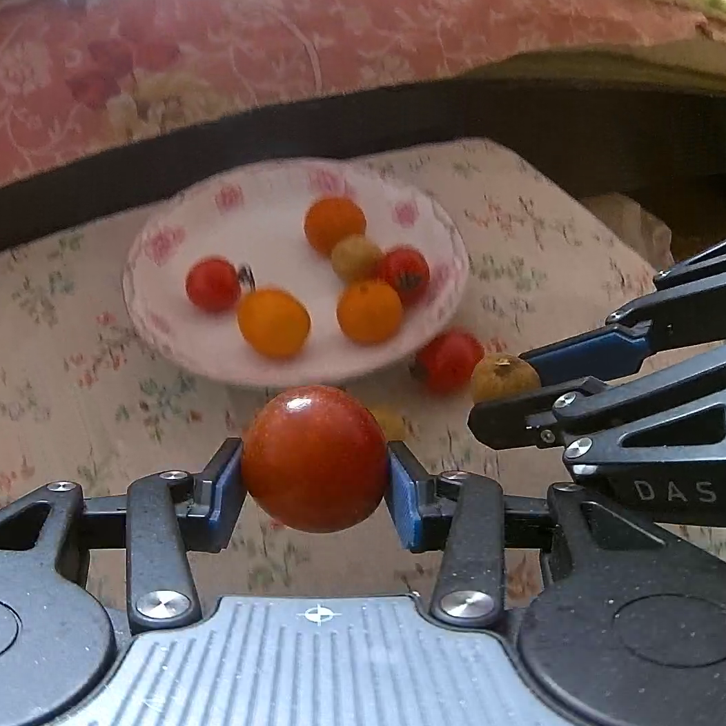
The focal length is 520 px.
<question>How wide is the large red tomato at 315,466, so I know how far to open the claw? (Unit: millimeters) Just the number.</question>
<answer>38</answer>
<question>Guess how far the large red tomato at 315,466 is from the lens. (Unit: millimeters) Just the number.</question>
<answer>126</answer>
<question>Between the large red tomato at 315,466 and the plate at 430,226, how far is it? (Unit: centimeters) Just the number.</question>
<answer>19.9</answer>
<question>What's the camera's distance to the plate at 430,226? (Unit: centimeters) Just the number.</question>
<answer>28.9</answer>
